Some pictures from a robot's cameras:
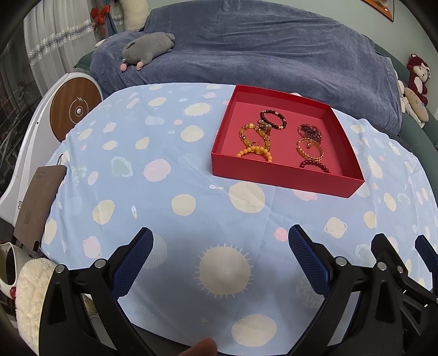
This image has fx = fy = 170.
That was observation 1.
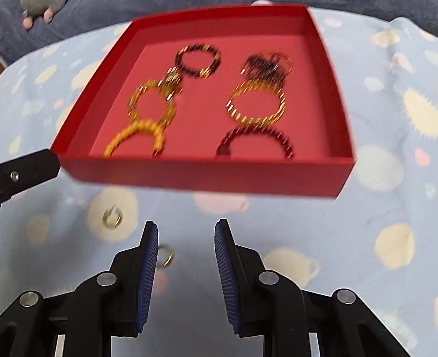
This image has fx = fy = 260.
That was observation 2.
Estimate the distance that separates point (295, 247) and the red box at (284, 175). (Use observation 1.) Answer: roughly 14.0 centimetres
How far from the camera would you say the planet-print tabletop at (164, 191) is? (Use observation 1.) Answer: roughly 23.9 centimetres
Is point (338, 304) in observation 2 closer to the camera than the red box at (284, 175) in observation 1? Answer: yes
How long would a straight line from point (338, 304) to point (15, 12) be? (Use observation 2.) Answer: roughly 138.1 centimetres
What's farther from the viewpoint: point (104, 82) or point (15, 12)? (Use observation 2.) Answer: point (15, 12)
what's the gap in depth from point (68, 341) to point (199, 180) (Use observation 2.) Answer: roughly 14.0 centimetres
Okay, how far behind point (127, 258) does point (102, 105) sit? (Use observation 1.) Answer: roughly 37.1 centimetres
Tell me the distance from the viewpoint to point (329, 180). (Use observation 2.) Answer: roughly 16.4 centimetres
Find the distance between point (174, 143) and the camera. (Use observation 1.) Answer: roughly 30.3 centimetres
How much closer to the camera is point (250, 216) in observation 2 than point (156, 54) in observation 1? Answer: 68.4 centimetres
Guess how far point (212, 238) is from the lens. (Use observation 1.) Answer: roughly 20.0 centimetres
